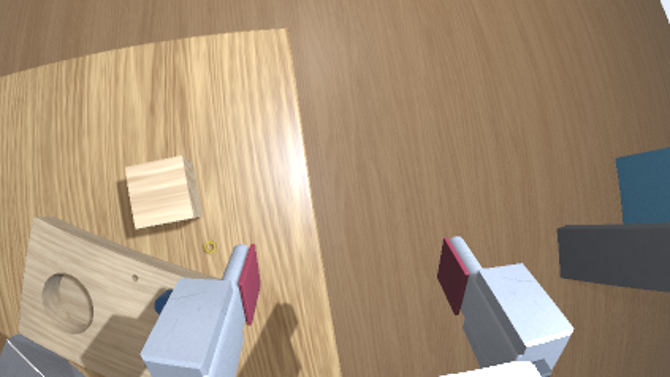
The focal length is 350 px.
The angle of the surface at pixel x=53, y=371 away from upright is 1 degree.
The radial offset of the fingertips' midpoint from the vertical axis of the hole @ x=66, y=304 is 8.4 inches.
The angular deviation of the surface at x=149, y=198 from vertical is 90 degrees.
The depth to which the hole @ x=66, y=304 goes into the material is 1.3 inches.
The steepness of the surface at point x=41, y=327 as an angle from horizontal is 1 degree.
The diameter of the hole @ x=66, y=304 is 2.1 inches.
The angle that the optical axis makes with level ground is 76 degrees.
